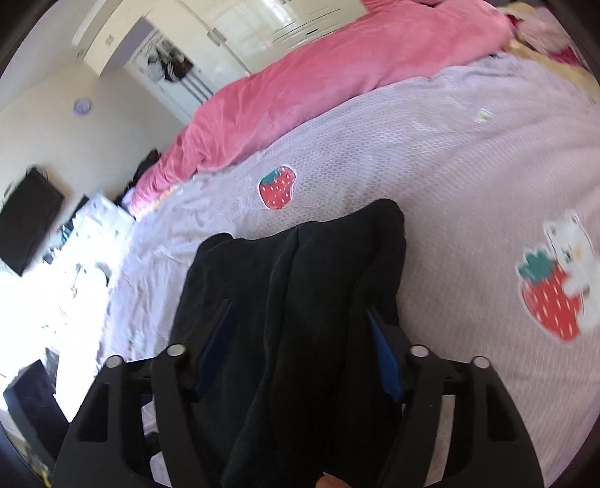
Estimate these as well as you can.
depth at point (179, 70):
205.2 centimetres
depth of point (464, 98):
19.1 centimetres
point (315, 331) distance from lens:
11.2 centimetres
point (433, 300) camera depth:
12.8 centimetres
